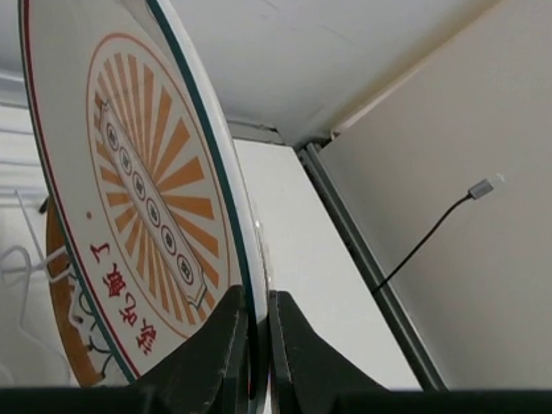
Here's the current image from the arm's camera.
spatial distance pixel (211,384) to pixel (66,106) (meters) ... 0.178
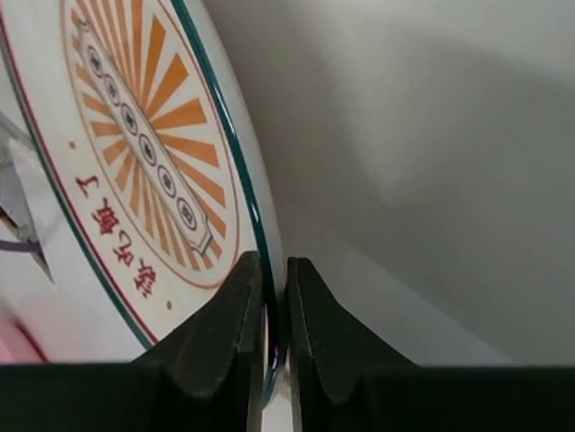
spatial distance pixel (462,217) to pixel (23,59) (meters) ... 0.201
